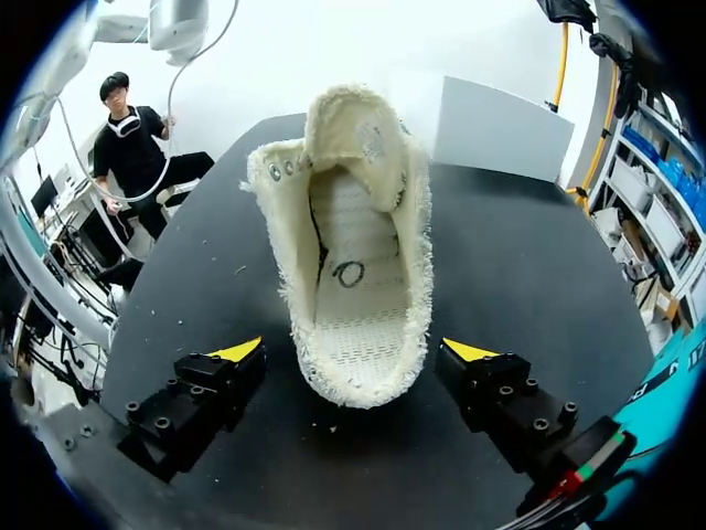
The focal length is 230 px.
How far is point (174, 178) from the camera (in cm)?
101.5
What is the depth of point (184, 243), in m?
0.215
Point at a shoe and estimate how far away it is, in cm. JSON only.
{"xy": [353, 254], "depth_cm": 18.4}
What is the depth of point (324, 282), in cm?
16.8
